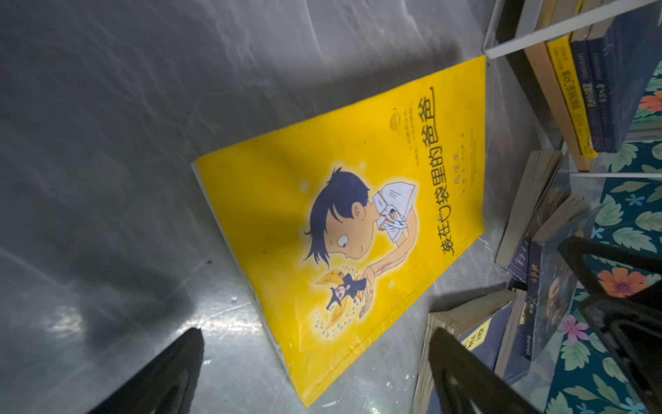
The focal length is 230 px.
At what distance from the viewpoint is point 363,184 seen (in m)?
0.128

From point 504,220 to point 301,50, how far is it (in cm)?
30.4

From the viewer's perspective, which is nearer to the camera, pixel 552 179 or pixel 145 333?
pixel 145 333

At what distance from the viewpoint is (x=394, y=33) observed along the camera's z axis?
0.150 meters

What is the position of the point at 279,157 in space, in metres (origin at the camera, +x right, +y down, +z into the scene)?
(-0.016, -0.020, 0.093)

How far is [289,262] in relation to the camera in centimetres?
10.9

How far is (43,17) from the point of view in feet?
0.239

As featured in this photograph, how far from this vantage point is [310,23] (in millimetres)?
119

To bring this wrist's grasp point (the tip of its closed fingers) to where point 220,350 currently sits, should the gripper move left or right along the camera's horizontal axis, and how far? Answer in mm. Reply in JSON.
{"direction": "left", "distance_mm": 49}

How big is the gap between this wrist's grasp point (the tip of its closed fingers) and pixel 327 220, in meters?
0.052

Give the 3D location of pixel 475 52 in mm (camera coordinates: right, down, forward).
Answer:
(137, -127, 200)

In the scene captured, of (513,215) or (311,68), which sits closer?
(311,68)

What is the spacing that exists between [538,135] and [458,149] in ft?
0.759

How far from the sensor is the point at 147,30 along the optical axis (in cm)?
8.6

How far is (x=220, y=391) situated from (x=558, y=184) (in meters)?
0.411

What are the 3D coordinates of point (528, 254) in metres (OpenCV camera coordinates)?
(0.278, 0.055, 0.304)

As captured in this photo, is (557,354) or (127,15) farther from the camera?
(557,354)

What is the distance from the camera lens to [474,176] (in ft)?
0.635

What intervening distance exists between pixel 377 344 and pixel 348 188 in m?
0.131

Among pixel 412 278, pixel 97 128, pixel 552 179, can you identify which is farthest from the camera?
pixel 552 179

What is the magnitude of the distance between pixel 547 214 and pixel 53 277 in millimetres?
463

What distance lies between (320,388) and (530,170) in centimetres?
33.6

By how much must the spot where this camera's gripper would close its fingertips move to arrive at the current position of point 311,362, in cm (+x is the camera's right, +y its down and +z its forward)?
(-0.3, 2.9, 3.5)

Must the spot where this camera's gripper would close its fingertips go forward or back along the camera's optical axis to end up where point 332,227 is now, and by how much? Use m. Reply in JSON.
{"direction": "forward", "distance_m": 0.027}

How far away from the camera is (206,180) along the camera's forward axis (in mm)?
79

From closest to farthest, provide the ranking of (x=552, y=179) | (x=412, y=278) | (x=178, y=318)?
(x=178, y=318), (x=412, y=278), (x=552, y=179)

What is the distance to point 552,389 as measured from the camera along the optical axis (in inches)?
24.18
